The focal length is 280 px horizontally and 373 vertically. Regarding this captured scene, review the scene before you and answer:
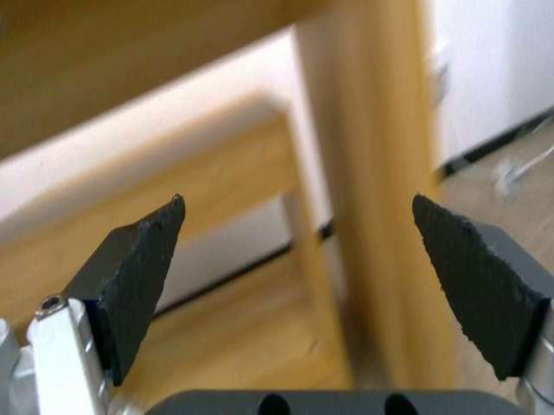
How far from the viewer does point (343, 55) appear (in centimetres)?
35.3

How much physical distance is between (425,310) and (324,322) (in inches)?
8.26

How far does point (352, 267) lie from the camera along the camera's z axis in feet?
1.943

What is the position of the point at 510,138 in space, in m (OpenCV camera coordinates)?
(0.987, -0.225, 1.174)

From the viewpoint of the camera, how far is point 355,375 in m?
0.630

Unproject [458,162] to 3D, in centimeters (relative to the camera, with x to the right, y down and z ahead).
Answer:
(75.2, -14.5, 115.3)

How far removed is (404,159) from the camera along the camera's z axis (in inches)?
12.21

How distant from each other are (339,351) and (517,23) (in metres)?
1.187

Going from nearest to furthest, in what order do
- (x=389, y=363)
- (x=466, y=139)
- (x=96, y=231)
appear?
(x=96, y=231)
(x=389, y=363)
(x=466, y=139)

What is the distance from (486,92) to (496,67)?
0.075 meters

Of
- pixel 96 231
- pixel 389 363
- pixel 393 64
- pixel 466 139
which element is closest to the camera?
pixel 393 64

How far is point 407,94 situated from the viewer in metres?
0.291

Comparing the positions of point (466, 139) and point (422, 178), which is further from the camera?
point (466, 139)

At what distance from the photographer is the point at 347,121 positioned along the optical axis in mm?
403

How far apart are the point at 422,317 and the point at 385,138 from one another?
0.627ft

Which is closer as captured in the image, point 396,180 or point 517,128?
point 396,180

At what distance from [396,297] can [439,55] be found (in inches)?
35.42

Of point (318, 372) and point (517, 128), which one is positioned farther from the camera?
point (517, 128)

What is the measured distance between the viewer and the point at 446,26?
3.294 ft

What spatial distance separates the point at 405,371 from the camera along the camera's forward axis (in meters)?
0.482

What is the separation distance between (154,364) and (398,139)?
735 mm

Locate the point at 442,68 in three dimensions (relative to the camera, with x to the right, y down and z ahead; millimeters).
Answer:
(620, -394, 1042)

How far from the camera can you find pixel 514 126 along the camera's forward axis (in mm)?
1164
